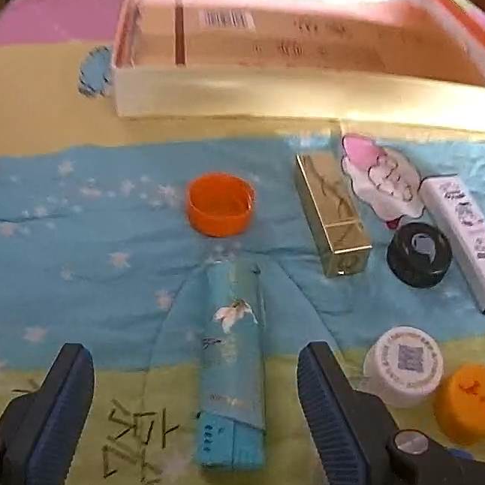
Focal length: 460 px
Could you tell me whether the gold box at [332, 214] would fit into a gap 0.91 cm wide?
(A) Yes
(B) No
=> B
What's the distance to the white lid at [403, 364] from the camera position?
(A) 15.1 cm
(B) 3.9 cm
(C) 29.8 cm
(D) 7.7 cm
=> A
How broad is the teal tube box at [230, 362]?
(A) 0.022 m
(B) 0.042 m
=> A
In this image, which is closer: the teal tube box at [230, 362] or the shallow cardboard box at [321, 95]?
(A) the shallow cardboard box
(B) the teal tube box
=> B
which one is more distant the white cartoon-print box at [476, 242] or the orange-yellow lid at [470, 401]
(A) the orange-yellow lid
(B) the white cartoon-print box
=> B
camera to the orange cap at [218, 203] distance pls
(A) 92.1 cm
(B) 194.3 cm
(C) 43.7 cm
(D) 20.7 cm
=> D
